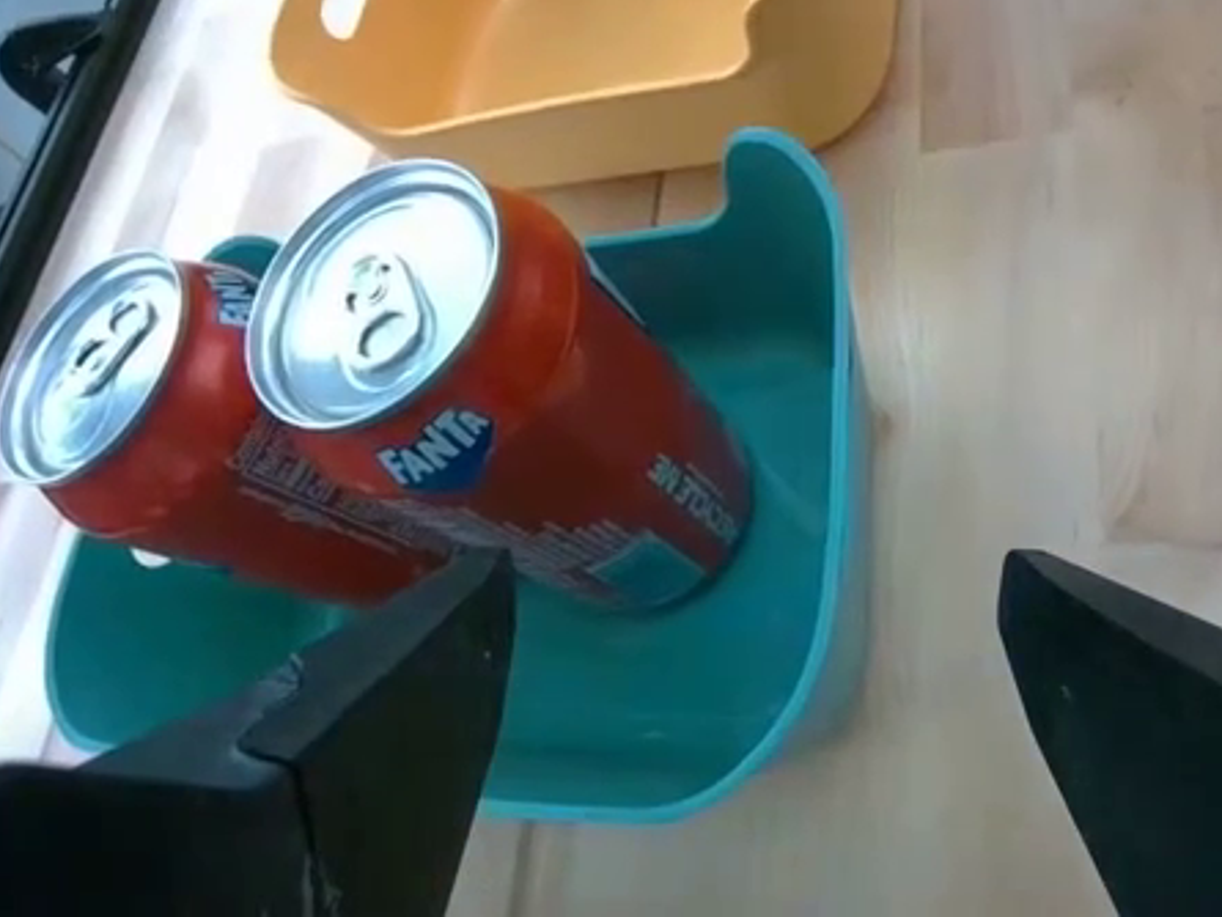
How far away from the viewer does the red can at (468, 380) sit? A rough figure will do. 146 millimeters
Would you mind estimating how wide the red can at (468, 380) is? A rough figure will do. 60 millimeters
What would a ruler say the red can at (468, 380) is, lengthwise? A rough figure will do. 126 millimeters
